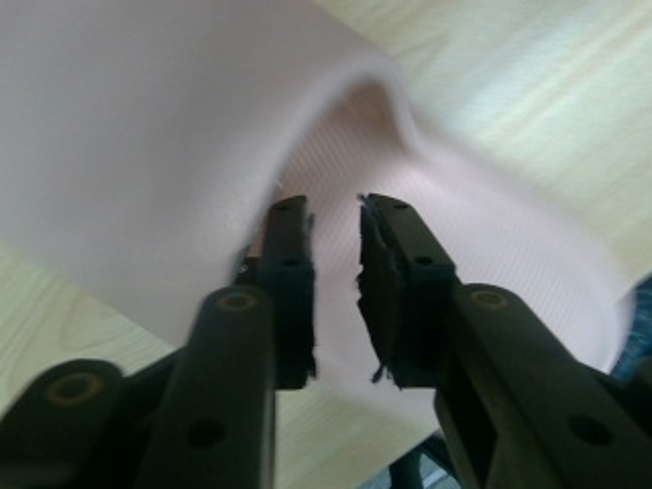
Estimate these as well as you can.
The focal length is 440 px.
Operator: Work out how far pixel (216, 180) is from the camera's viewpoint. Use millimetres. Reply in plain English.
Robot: Judging by eye, pixel (216, 180) is 142 mm from the camera.
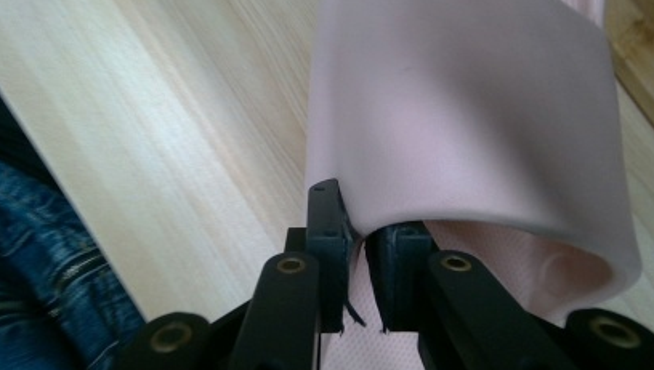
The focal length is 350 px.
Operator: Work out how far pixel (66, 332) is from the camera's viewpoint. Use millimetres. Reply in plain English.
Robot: Judging by eye, pixel (66, 332) is 205 mm from the camera.
